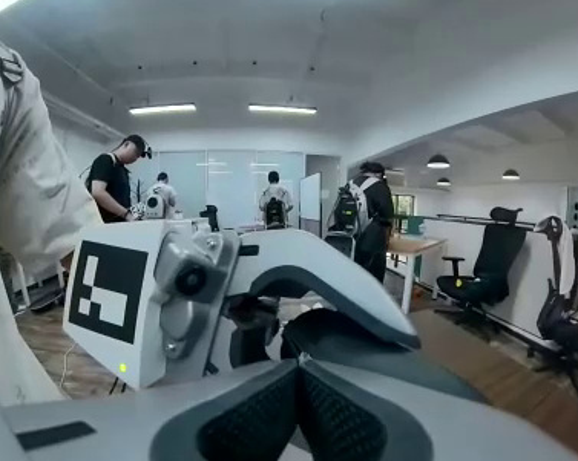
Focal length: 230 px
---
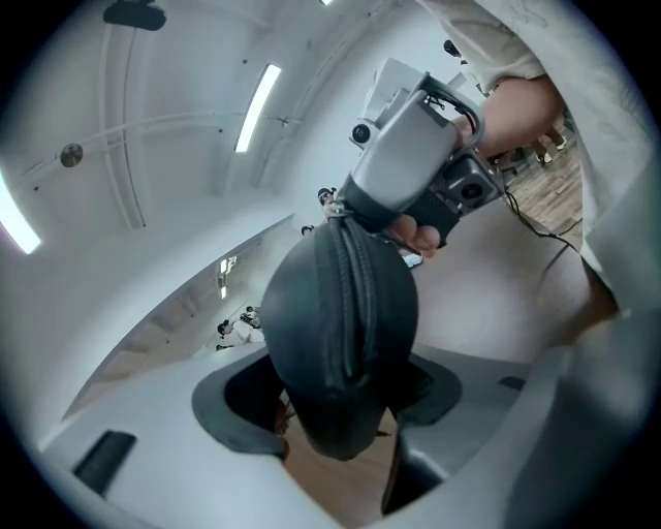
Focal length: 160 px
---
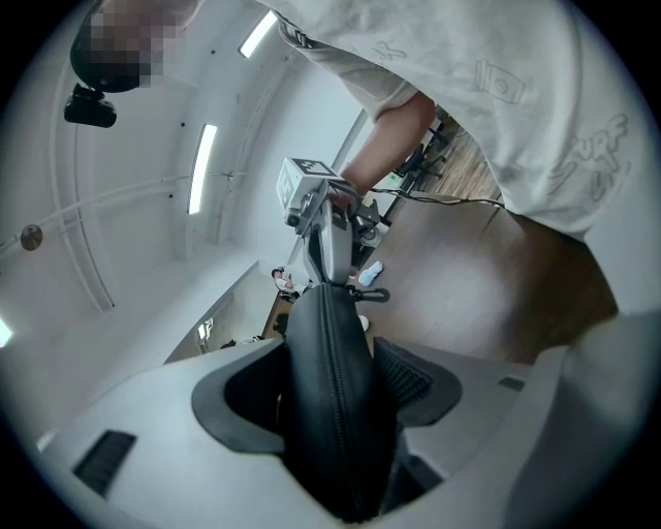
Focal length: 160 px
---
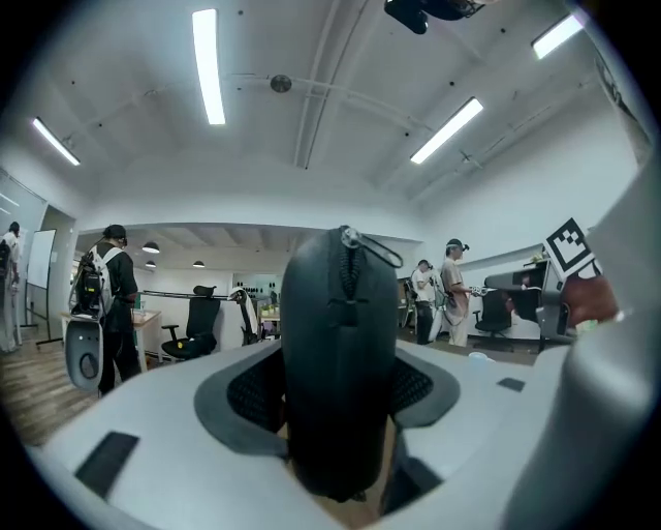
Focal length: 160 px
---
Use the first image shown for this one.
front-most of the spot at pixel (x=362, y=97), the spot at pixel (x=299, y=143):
spot at pixel (x=362, y=97)
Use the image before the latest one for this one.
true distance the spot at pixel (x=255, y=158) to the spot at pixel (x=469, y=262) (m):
3.60
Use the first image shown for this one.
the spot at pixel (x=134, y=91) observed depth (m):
4.15
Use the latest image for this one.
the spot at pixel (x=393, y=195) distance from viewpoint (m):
3.21
